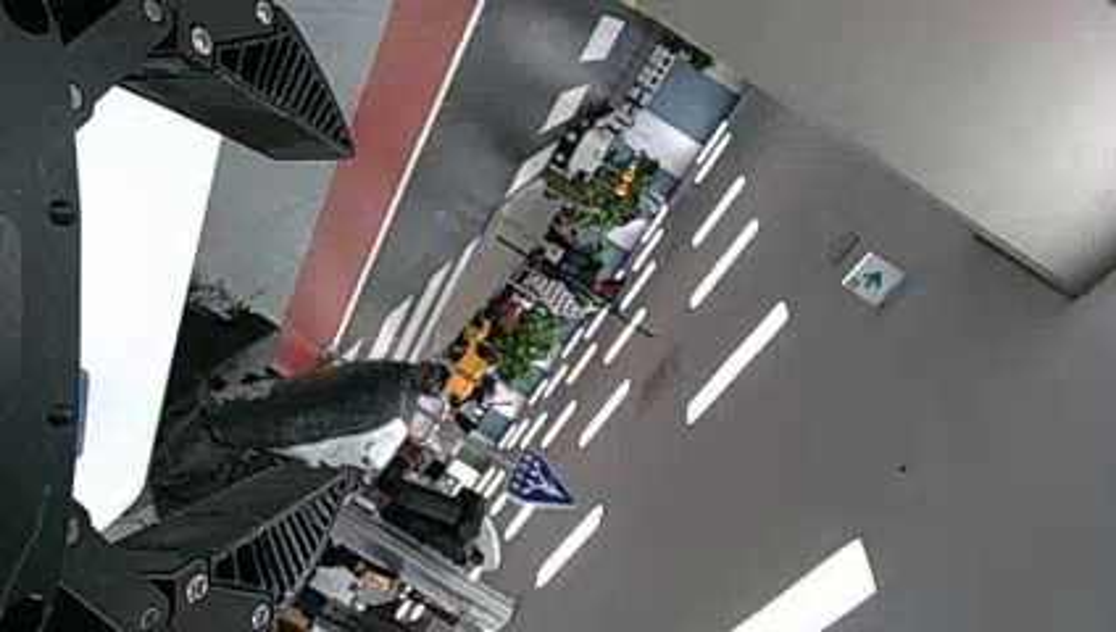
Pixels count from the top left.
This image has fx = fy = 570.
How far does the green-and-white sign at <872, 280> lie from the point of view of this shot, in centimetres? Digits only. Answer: 303.8
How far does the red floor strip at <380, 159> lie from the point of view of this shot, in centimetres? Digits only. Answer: 298.4
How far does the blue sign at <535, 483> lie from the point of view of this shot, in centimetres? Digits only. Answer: 382.4
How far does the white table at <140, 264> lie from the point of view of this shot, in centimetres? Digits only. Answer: 51.1
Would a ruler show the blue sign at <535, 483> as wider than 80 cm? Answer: no
